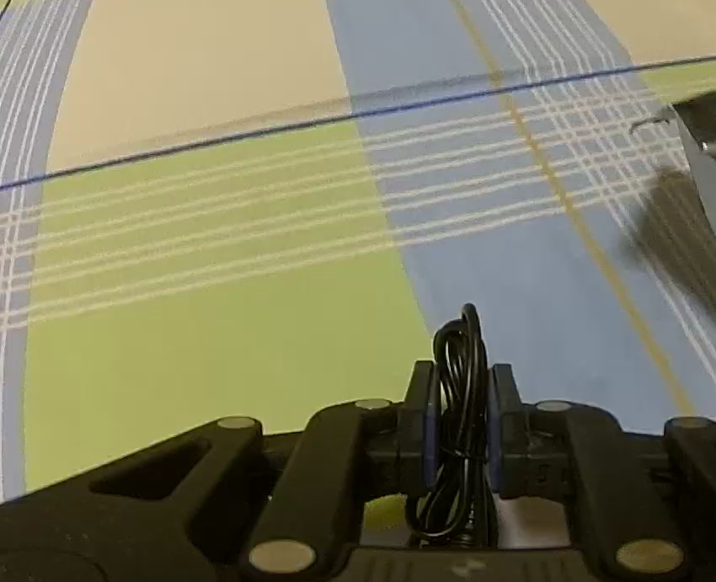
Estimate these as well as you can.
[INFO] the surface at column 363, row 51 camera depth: 11.5 in
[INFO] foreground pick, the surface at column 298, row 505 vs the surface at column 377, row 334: the surface at column 298, row 505
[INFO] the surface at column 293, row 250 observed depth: 9.2 in
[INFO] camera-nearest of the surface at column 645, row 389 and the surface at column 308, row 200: the surface at column 645, row 389
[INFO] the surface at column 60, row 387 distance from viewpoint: 8.1 in
